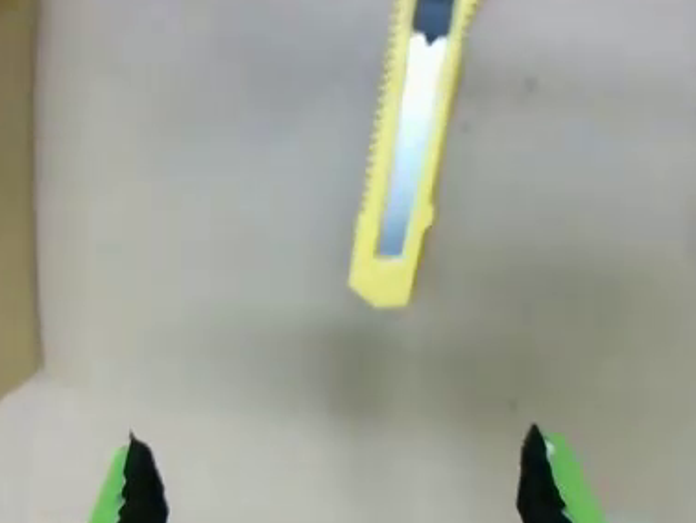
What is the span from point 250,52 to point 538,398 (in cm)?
16.5

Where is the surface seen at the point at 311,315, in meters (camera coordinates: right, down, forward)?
(-0.014, 0.020, 0.248)

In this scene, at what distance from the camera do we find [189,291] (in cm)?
25.4

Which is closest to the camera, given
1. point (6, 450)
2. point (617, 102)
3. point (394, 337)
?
point (617, 102)

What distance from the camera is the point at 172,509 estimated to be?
279 millimetres

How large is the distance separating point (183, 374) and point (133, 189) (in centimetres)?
7.6

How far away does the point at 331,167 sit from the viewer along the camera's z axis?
0.235 m

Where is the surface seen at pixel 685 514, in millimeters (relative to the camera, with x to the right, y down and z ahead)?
(142, 106, 244)

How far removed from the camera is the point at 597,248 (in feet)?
0.746

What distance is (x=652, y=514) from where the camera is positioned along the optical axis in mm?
247

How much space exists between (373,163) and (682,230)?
0.372ft

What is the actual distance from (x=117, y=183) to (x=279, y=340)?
87 millimetres

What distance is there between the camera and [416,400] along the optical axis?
25.0 centimetres

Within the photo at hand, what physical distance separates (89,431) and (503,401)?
177 mm

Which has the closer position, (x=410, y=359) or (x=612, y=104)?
(x=612, y=104)

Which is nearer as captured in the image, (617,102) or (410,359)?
(617,102)

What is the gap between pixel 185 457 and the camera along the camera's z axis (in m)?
0.272

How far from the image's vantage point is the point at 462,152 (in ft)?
0.745

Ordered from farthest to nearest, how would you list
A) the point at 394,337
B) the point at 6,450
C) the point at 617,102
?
1. the point at 6,450
2. the point at 394,337
3. the point at 617,102

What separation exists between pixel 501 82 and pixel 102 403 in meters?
0.206

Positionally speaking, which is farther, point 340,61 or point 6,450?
point 6,450

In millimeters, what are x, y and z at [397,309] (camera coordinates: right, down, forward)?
(18, 17, 243)

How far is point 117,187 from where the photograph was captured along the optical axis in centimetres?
24.8
